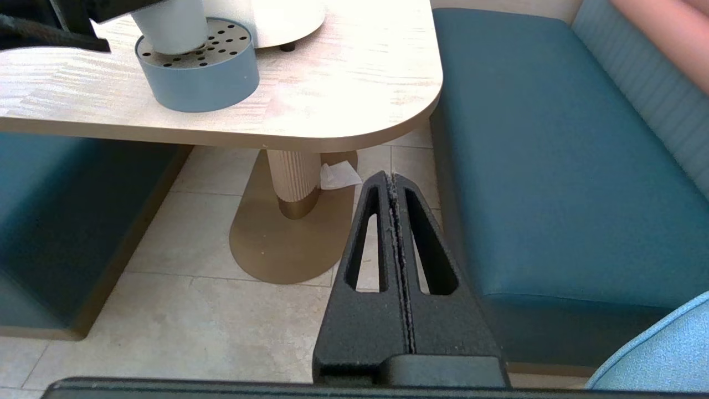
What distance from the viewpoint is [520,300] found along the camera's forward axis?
58.0 cm

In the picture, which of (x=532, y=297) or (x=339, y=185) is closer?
(x=532, y=297)

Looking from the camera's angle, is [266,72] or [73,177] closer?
[266,72]

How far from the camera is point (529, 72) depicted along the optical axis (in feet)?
3.275

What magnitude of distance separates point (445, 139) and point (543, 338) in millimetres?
506

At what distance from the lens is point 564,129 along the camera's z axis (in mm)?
823

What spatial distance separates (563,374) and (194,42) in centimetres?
101.6

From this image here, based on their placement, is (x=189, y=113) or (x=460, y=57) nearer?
(x=189, y=113)

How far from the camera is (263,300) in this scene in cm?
100.5

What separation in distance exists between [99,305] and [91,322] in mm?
46

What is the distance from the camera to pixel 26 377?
866mm

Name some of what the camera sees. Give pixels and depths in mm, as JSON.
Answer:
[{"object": "seat", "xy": [554, 166], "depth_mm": 741}]

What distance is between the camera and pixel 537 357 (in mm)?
769

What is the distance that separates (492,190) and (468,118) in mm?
243

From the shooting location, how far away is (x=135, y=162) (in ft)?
3.377

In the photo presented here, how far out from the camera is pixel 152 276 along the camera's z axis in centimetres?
104.4

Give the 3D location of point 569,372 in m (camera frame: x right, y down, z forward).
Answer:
(0.513, 0.409, 0.827)

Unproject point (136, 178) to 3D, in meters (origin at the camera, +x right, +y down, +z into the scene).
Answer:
(-0.646, -0.065, 1.042)
